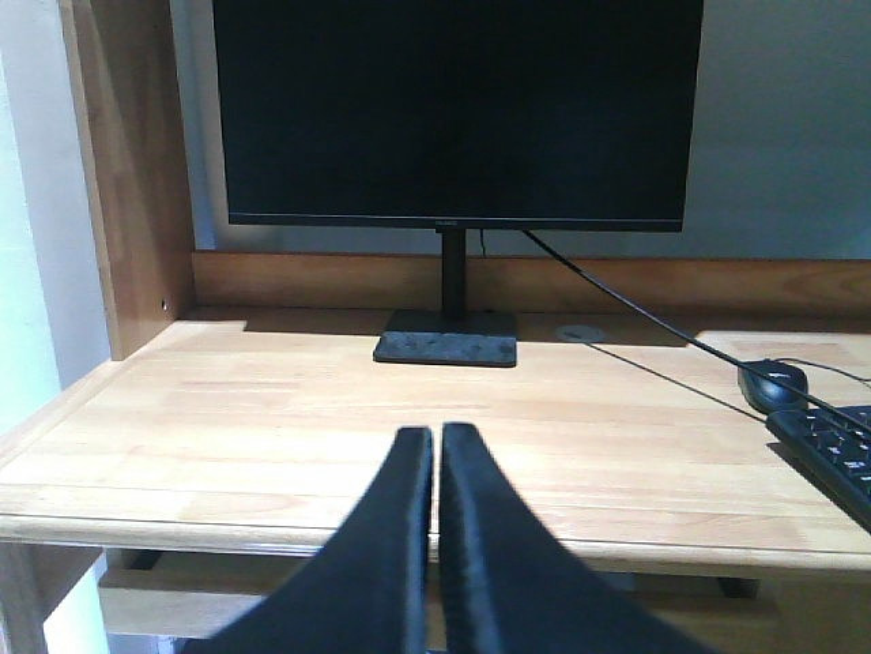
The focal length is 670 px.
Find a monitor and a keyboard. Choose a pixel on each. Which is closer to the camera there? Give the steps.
Monitor: pixel (456, 111), depth ≈ 73.1 cm
Keyboard: pixel (830, 457), depth ≈ 53.7 cm
Comparison: 53.7 < 73.1
Answer: keyboard
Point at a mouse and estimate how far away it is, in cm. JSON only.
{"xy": [772, 386], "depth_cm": 68.1}
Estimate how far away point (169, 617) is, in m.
0.527
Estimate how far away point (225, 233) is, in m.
0.991
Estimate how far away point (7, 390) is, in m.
0.738
